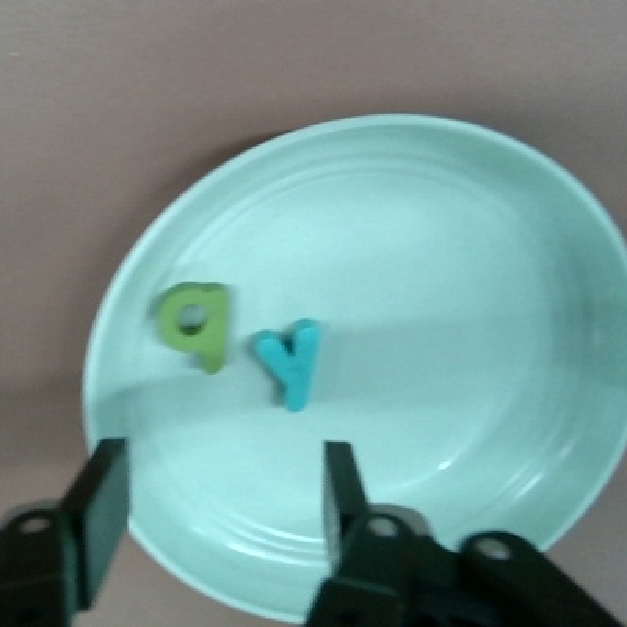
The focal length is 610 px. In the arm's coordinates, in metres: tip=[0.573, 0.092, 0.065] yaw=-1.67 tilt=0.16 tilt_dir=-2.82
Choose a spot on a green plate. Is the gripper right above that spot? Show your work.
Green plate: at (469, 286)
Going straight down, the gripper lands at: (226, 367)
Gap right in the image ≈ 0.091 m
Gap up in the image ≈ 0.029 m
Image right, in the arm's axes = (cos(yaw), sin(yaw)) = (cos(-1.67), sin(-1.67)) = (-0.099, -0.995)
Image up, in the arm's axes = (-sin(yaw), cos(yaw)) = (0.995, -0.099)
Move = gap right × image right + gap up × image up = 0.091 × (-0.099, -0.995) + 0.029 × (0.995, -0.099) = (0.020, -0.093) m
Goal = tip + move = (0.573, 0.092) + (0.020, -0.093) = (0.593, -0.001) m
Length of the move = √(0.020² + (-0.093)²) = 0.095 m
Lined up (within 0.02 m)? 0.095 ≥ 0.02, so no
